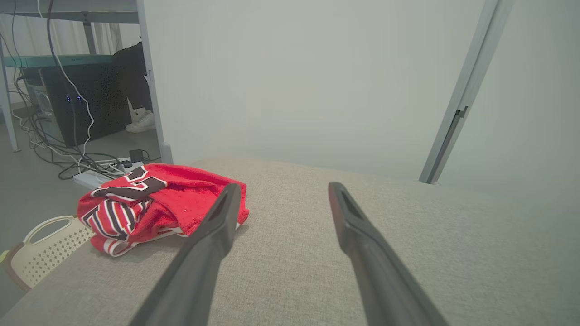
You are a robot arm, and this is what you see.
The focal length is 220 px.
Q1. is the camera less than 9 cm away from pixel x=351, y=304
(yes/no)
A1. no

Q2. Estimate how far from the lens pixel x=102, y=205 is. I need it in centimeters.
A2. 24.3 cm

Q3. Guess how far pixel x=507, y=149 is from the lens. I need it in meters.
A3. 0.678 m

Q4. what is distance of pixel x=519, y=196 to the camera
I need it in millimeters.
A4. 730 mm

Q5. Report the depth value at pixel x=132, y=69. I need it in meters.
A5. 1.414 m

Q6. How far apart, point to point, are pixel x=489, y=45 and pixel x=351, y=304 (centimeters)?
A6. 77.1 cm

